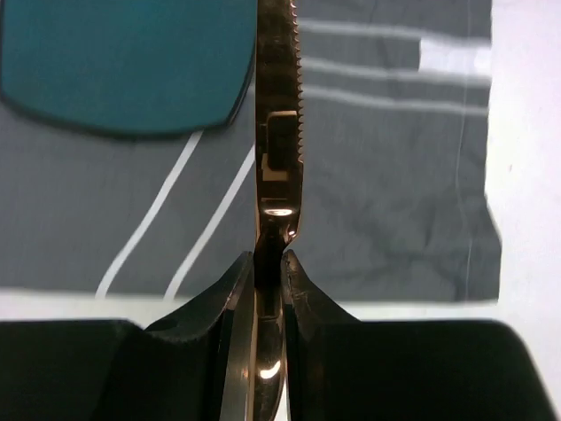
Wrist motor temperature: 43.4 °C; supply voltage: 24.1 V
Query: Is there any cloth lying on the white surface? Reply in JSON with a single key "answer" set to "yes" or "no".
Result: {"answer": "yes"}
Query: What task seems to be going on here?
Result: Setting a place for a meal
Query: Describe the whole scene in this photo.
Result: A black gripper is holding a shiny copper-coloured knife with a serrated edge. Below it, a dark grey cloth with white stripes lies on a white surface. Part of a teal plate with rounded corners rests on the cloth at the upper left.
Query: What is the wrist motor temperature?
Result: 43.4 °C
Query: How far do you reckon the grey striped cloth mat at pixel <385, 201> is from the thin copper knife at pixel <277, 130> (m)?
Result: I'd say 0.145 metres.
Query: From the camera's viewpoint, is point <267, 357> closer in than point <130, 206>? Reply YES or NO.
Result: YES
Query: Which lies at the greater depth: the grey striped cloth mat at pixel <385, 201> or the thin copper knife at pixel <277, 130>?
Result: The grey striped cloth mat lies farther out.
